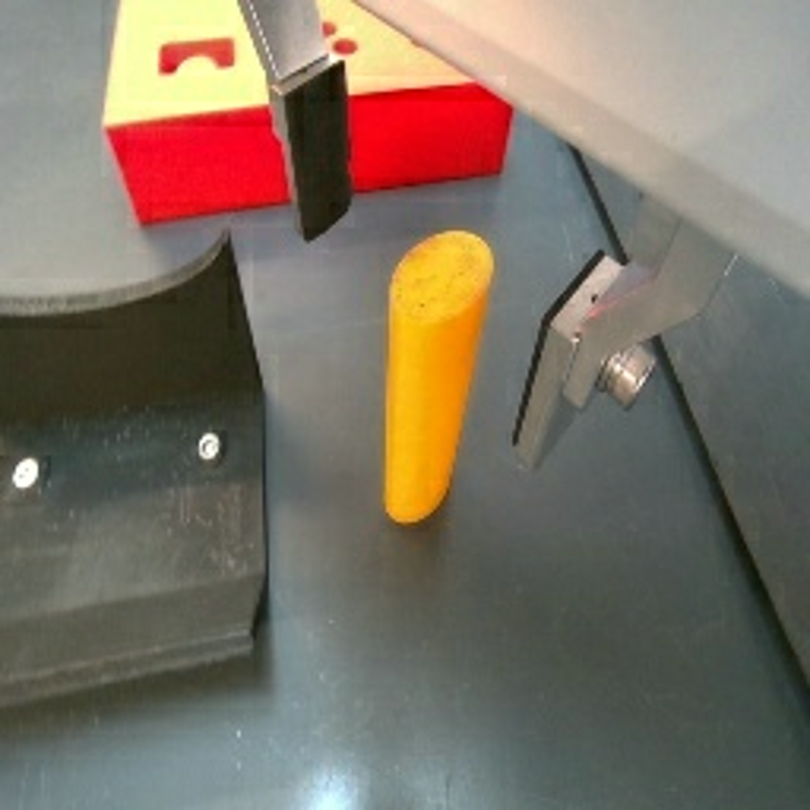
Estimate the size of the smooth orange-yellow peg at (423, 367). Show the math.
Actual span ~ 10.0 cm
Opposite edges: (394, 516), (451, 231)
Apparent span = sqrt((451 - 394)**2 + (516 - 231)**2) = 291 px
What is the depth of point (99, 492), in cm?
20.9
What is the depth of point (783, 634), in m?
0.203
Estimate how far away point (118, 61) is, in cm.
27.4
